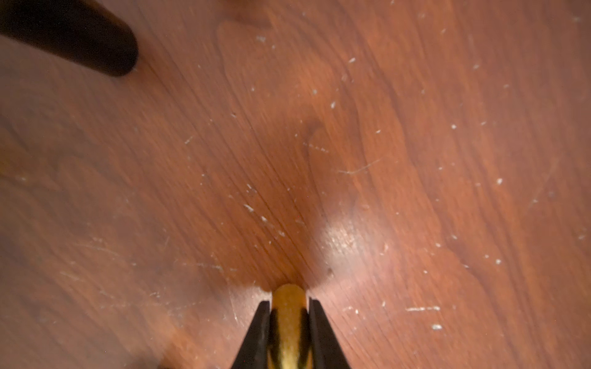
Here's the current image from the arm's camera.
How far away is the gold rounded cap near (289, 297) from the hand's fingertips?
0.3 inches

